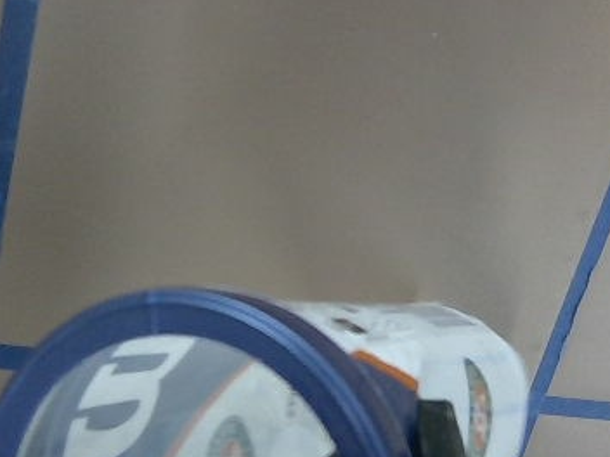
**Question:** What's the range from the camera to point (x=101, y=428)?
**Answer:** Roughly 0.176 m.

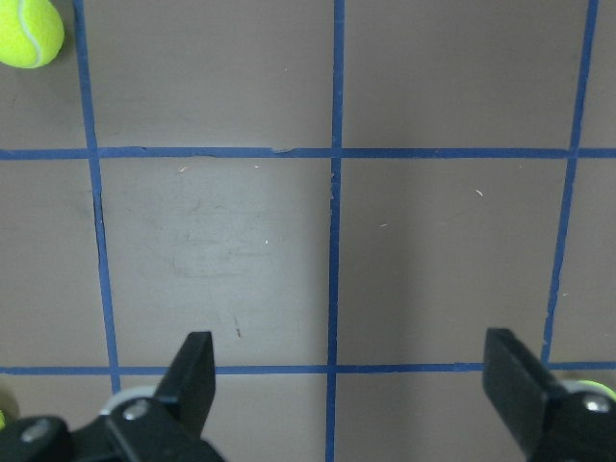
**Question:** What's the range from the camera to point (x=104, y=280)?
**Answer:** Roughly 0.470 m.

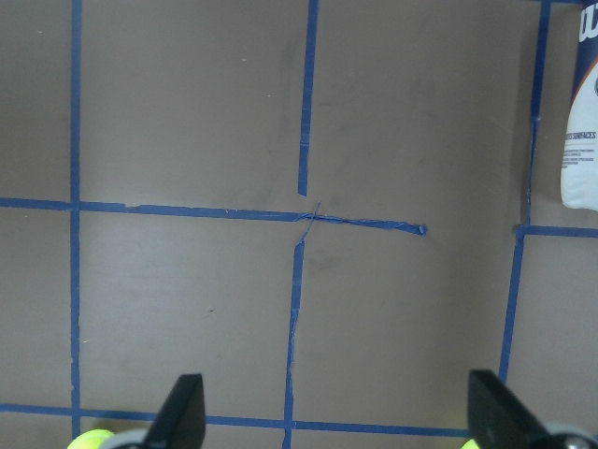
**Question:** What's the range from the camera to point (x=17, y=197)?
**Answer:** Roughly 0.468 m.

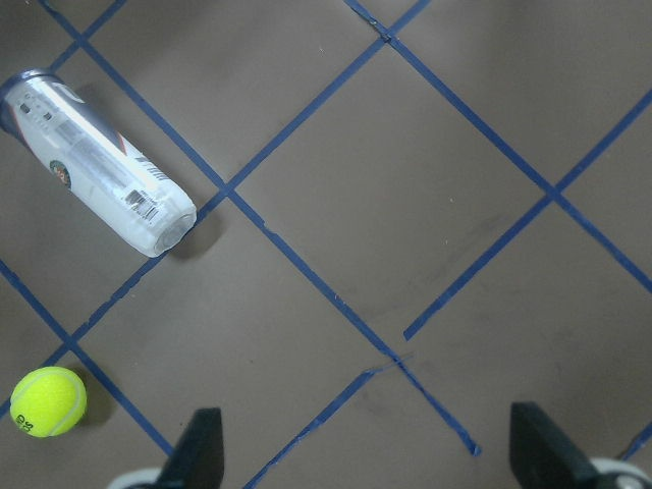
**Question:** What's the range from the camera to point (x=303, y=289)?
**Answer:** Roughly 0.500 m.

